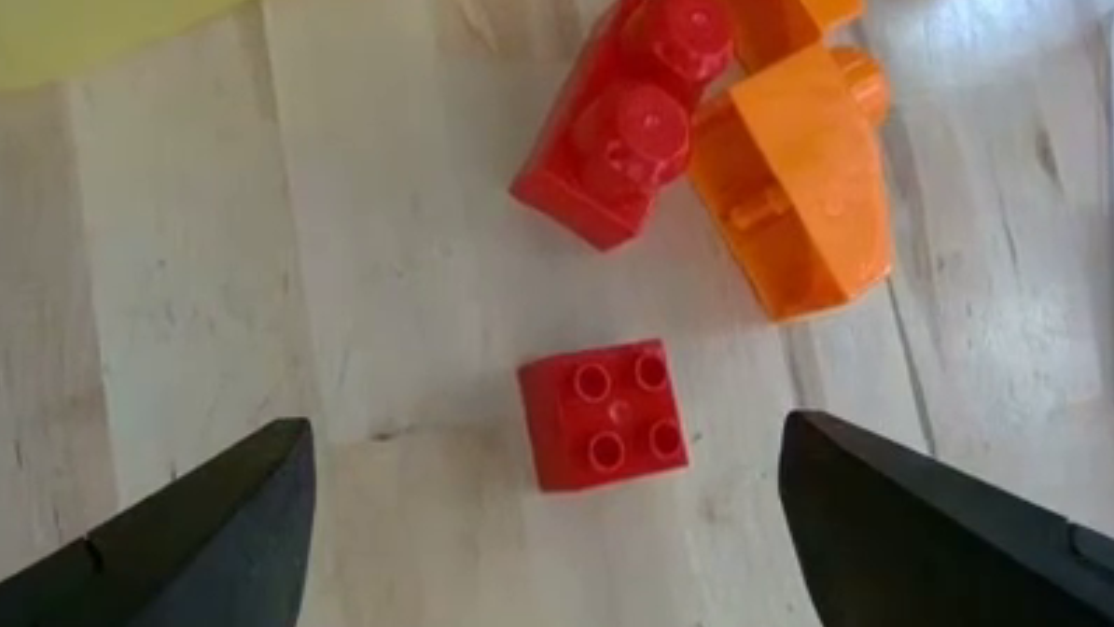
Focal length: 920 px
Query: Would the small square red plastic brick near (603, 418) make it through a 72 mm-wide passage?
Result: Yes
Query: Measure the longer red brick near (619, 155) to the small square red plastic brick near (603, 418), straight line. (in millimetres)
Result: 61 mm or so.
